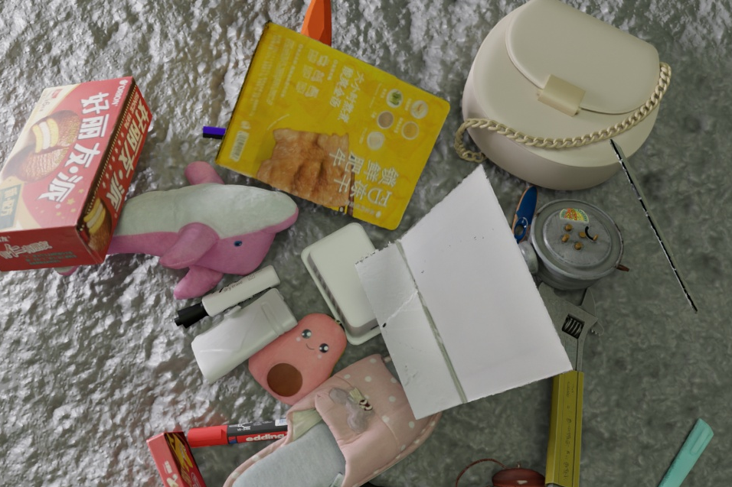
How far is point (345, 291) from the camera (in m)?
0.766
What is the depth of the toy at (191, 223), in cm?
78.0
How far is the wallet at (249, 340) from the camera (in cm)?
76.3
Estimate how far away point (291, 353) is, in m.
0.748
